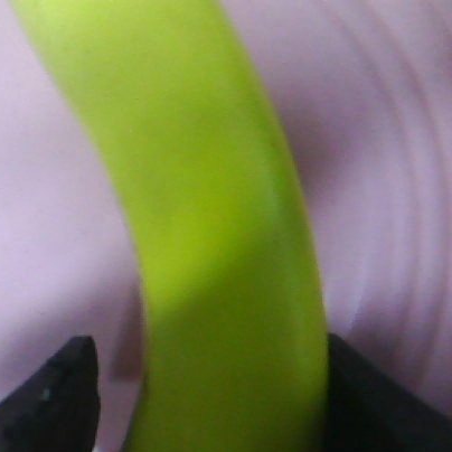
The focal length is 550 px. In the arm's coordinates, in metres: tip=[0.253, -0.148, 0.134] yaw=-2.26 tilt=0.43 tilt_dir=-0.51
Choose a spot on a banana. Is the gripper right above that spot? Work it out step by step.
Banana: at (213, 281)
Going straight down, the gripper lands at: (200, 403)
Gap right in the image ~ 0.002 m
Gap up in the image ~ 0.025 m
Image right, in the arm's axes = (cos(yaw), sin(yaw)) = (cos(-2.26), sin(-2.26)) = (-0.636, -0.772)
Image up, in the arm's axes = (-sin(yaw), cos(yaw)) = (0.772, -0.636)
Move = gap right * image right + gap up * image up = 0.002 * (-0.636, -0.772) + 0.025 * (0.772, -0.636) = (0.018, -0.017) m
Goal = tip + move = (0.253, -0.148) + (0.018, -0.017) = (0.271, -0.165) m
Distance to move = sqrt(0.018**2 + (-0.017)**2) = 0.025 m
Lined up (within 0.02 m)? 0.025 >= 0.02, so no
